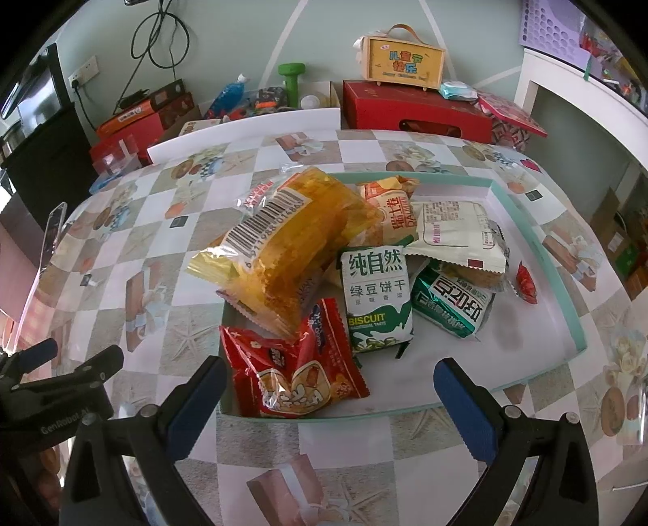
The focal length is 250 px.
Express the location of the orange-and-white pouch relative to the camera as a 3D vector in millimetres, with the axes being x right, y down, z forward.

[54, -68, 201]

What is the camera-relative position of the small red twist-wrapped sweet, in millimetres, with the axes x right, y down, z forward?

[182, -4, 176]

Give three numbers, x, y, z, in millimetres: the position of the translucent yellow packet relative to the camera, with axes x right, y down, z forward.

[-18, -17, 119]

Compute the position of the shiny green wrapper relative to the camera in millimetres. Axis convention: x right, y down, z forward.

[86, 14, 158]

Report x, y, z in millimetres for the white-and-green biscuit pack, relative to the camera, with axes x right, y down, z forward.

[31, 9, 150]

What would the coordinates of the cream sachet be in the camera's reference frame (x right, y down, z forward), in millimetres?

[79, -32, 139]

